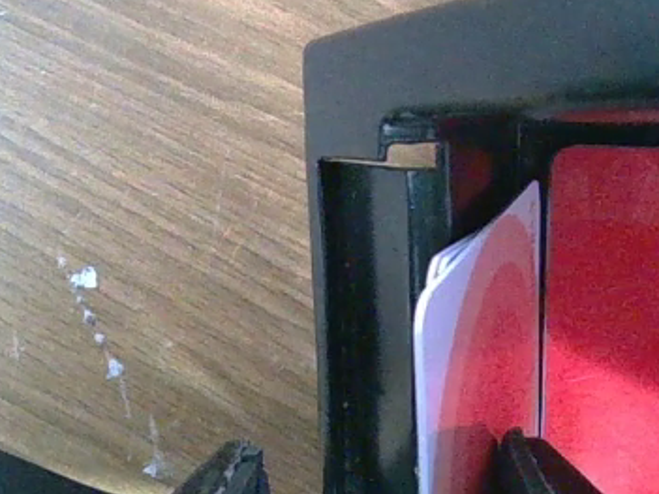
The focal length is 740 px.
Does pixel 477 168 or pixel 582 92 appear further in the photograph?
pixel 477 168

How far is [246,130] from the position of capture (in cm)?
13.0

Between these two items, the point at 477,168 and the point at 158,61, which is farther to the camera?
the point at 158,61

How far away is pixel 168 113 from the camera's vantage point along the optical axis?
0.440ft

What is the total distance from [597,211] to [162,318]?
82 millimetres

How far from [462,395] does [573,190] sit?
4.2 centimetres

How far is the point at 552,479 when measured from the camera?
0.078 meters

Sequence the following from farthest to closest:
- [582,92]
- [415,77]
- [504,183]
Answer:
[504,183] > [415,77] > [582,92]

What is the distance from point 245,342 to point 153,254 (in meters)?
0.024

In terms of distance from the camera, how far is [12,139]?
0.474 feet

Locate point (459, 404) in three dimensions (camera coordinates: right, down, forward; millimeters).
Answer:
(15, 18, 83)

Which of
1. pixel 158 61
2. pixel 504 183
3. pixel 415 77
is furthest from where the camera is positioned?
pixel 158 61

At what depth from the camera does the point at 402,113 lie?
77 mm

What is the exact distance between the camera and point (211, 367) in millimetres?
141

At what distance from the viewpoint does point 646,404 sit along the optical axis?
110 millimetres

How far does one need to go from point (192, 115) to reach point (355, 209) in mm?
54

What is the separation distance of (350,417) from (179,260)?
55mm

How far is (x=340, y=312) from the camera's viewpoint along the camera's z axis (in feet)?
0.315

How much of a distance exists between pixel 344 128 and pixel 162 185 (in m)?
0.058

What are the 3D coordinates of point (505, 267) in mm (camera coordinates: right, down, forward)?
(23, 3, 95)

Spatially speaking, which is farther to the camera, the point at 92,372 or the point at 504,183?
the point at 92,372

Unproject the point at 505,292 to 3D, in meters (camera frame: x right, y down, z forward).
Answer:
(0.023, 0.006, 0.096)

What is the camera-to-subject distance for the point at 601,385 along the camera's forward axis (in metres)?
0.113
